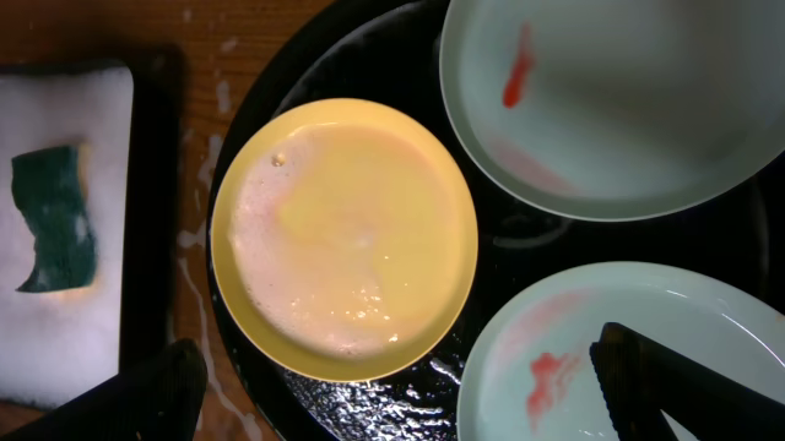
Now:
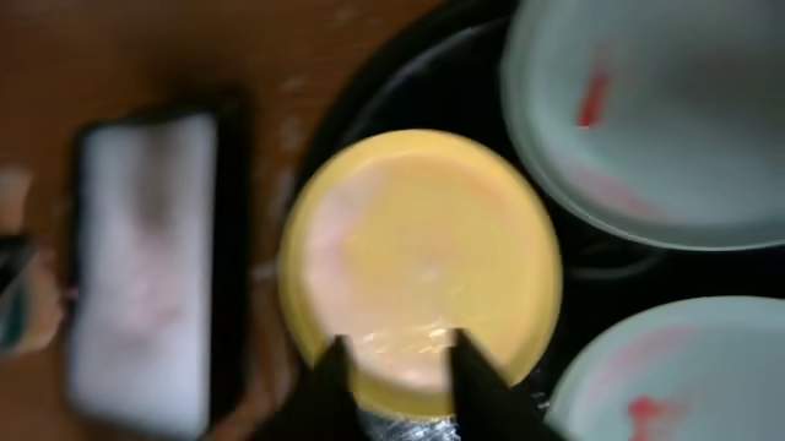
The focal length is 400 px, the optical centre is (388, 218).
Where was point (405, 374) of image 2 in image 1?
[332, 340]
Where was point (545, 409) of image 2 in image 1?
[462, 370]
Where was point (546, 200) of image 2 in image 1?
[467, 174]
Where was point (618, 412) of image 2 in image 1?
[525, 368]
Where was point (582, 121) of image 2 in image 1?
[505, 103]
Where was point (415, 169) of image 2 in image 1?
[349, 139]
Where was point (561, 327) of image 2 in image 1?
[478, 292]
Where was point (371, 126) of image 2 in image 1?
[304, 94]
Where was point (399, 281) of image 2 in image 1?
[329, 249]
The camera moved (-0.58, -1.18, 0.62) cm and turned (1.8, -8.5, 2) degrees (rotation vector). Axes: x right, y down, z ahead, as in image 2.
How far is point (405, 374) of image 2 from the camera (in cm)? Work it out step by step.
In image 1: (332, 340)
Lens distortion: small
Corrected for the turn = (332, 340) rotated by (-1.8, 8.5, -2) degrees = (396, 354)
Disparity in y = 354 - 374 = -20 px
Pixels from centre = 354 - 218 = 136 px
Depth = (focal length · move down - pixels from centre · move ahead) / disparity = (400 · (-1.18) - 136 · 0.62) / (-20) = (-472 - 84.32) / (-20) = -556.32 / (-20) = 27.8 cm
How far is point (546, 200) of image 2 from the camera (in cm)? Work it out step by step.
In image 1: (467, 174)
Lens distortion: small
Corrected for the turn = (467, 174) rotated by (-1.8, 8.5, -2) degrees = (529, 181)
Disparity in y = 181 - 200 = -19 px
Pixels from centre = 181 - 218 = -37 px
Depth = (focal length · move down - pixels from centre · move ahead) / disparity = (400 · (-1.18) - (-37) · 0.62) / (-19) = (-472 - (-22.94)) / (-19) = -449.06 / (-19) = 23.6 cm
